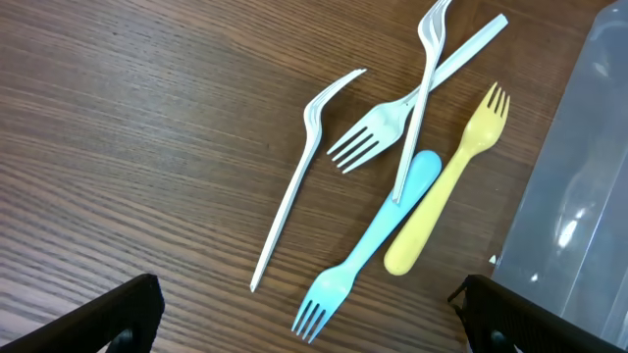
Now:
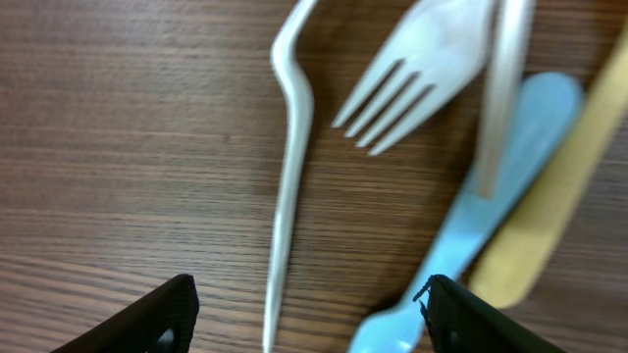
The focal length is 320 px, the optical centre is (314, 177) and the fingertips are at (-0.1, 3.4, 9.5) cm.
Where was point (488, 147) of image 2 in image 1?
[400, 180]
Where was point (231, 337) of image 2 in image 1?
[229, 277]
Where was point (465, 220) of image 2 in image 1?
[385, 218]
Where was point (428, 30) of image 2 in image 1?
[379, 117]
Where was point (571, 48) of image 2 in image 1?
[439, 143]
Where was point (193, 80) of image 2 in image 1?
[258, 112]
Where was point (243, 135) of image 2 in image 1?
[277, 147]
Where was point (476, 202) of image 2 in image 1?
[392, 208]
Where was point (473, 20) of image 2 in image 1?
[400, 118]
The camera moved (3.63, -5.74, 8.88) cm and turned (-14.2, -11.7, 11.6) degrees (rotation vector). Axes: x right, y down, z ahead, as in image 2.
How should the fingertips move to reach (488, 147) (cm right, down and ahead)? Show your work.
In image 1: (400, 180)
Lens distortion: small
With the camera's turn undone = (400, 180) rotated by (14.2, 11.7, -11.6) degrees = (470, 69)
Shift in y = 69 - 147 = -78 px
Pixels from centre = 69 - 177 = -108 px
Depth = (focal length * move down - pixels from centre * move ahead) / shift = (320 * (-5.74) - (-108) * 8.88) / (-78) = (-1836.8 - (-959.04)) / (-78) = -877.76 / (-78) = 11.3 cm
Right of the camera = (x - centre x) * depth / focal length = (488 - 314) * 11.3 / 320 = 6.1 cm
Down from the camera = (y - centre y) * depth / focal length = (147 - 177) * 11.3 / 320 = -1.1 cm
Offset = (right, down, depth) - fingertips = (6.1, -1.1, 11.3) - (-0.1, 3.4, 9.5) = (6.2, -4.5, 1.8) cm
Between the fingers? no
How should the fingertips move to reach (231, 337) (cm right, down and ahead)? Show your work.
In image 1: (229, 277)
Lens distortion: small
With the camera's turn undone = (229, 277) rotated by (14.2, 11.7, -11.6) degrees = (311, 201)
Shift in y = 201 - 337 = -136 px
Pixels from centre = 201 - 177 = 24 px
Depth = (focal length * move down - pixels from centre * move ahead) / shift = (320 * (-5.74) - 24 * 8.88) / (-136) = (-1836.8 - 213.12) / (-136) = -2049.92 / (-136) = 15.1 cm
Right of the camera: about -4.0 cm
Down from the camera: about 7.7 cm
Offset = (right, down, depth) - fingertips = (-4.0, 7.7, 15.1) - (-0.1, 3.4, 9.5) = (-3.9, 4.3, 5.6) cm
Between the fingers? no
